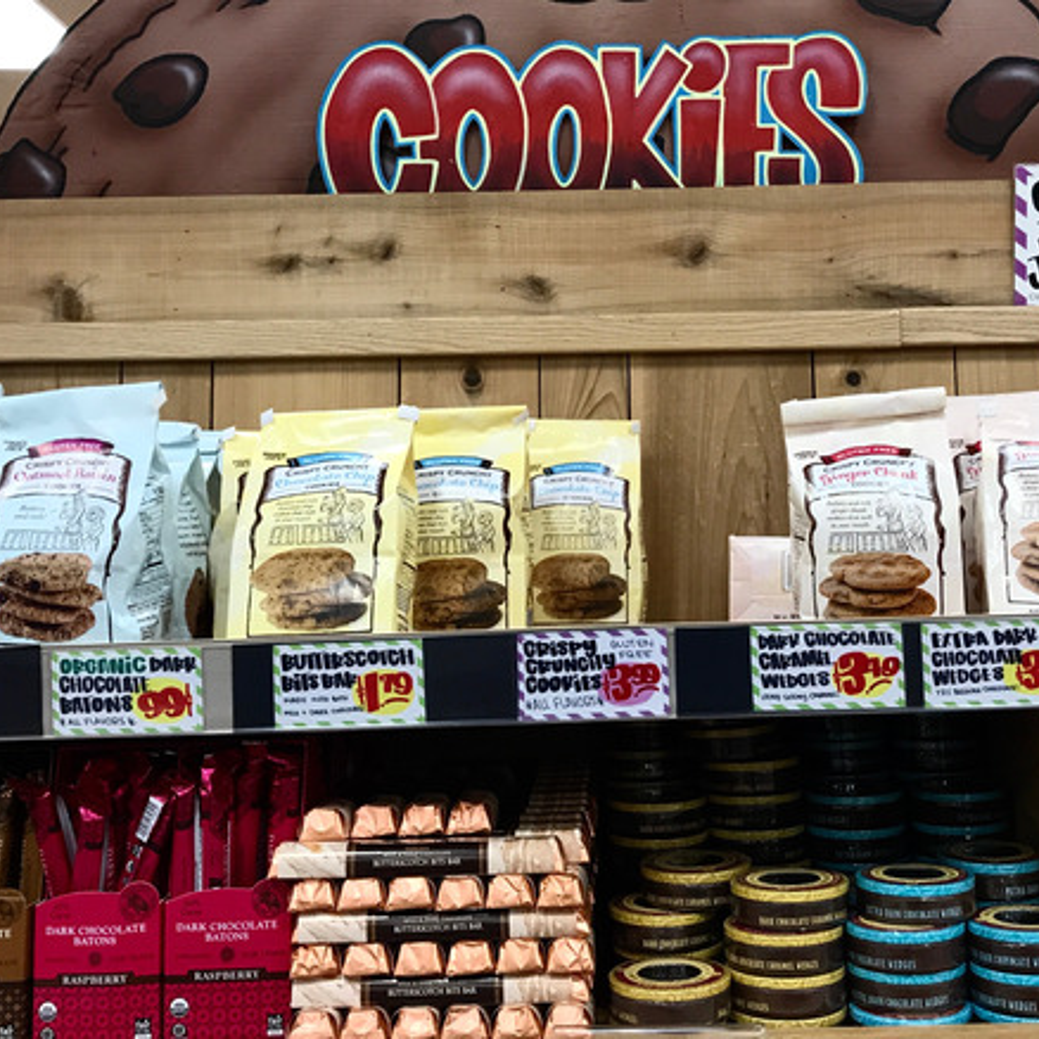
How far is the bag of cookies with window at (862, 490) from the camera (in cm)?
137.1
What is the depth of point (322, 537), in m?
1.30
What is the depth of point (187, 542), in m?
1.45
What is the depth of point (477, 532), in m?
1.43
